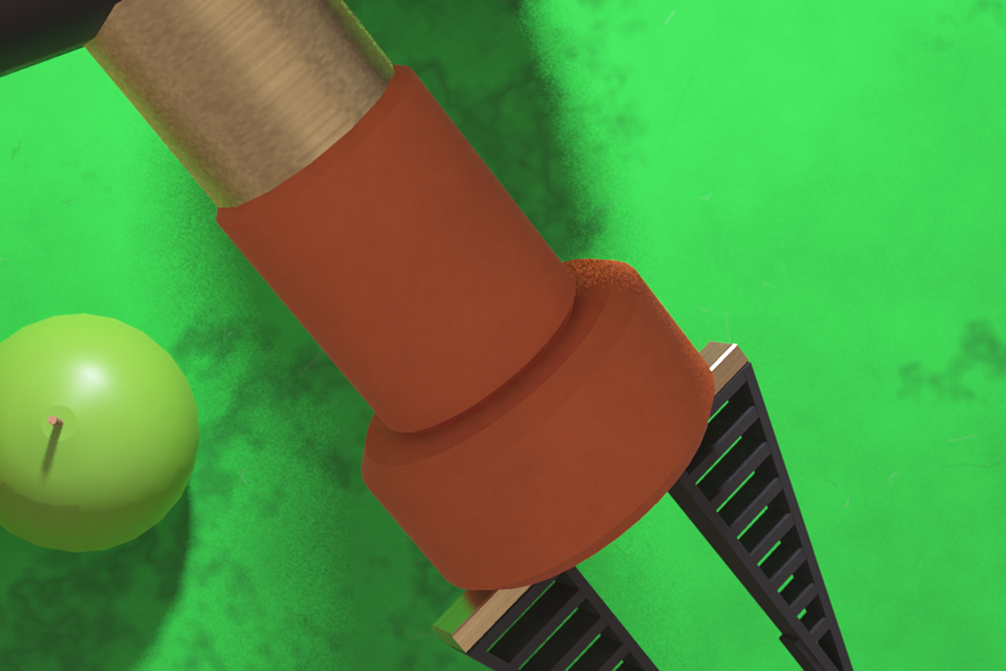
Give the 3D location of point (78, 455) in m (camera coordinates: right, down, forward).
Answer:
(-0.119, 0.034, 0.645)

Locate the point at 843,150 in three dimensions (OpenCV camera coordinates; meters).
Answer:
(0.107, -0.058, 0.721)

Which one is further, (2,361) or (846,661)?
(2,361)

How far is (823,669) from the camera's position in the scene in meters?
0.57

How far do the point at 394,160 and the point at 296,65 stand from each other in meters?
0.03

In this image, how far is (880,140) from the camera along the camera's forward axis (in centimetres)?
72.2

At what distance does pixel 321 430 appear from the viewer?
709 mm

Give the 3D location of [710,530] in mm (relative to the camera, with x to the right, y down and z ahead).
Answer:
(50, 47, 553)

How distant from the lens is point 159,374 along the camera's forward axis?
0.66m

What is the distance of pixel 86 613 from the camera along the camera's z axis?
2.303 feet

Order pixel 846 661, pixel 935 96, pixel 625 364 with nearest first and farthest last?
pixel 625 364 → pixel 846 661 → pixel 935 96

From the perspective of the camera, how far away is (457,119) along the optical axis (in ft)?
2.37

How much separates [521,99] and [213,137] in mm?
255

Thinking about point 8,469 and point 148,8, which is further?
point 8,469

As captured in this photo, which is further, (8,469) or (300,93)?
(8,469)

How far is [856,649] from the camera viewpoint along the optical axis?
0.70 meters

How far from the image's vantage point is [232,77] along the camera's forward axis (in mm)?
472

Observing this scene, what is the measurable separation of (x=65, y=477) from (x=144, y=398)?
3.1cm

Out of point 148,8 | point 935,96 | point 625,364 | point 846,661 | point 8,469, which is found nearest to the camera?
point 148,8

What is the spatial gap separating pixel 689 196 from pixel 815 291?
4.9 centimetres

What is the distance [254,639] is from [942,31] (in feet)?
0.94

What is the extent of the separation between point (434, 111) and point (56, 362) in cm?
19.8

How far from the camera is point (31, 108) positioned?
72.2 cm
